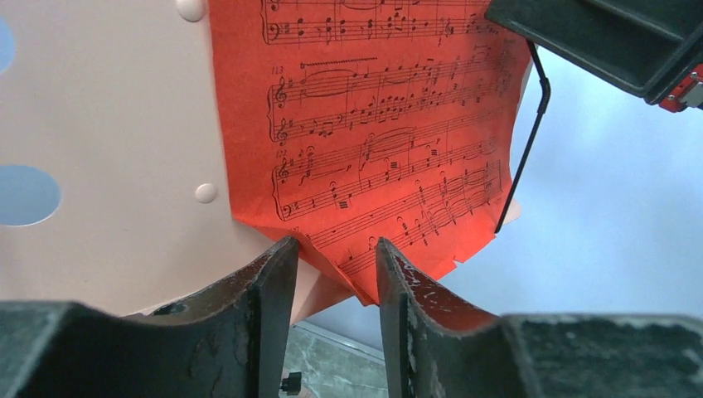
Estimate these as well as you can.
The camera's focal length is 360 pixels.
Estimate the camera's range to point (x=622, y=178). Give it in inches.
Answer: 17.4 inches
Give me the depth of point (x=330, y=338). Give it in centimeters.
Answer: 67.4 centimeters
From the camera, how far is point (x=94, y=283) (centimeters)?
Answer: 11.4 centimeters
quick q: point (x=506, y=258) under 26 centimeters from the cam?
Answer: No
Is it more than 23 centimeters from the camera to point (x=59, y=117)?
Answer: No
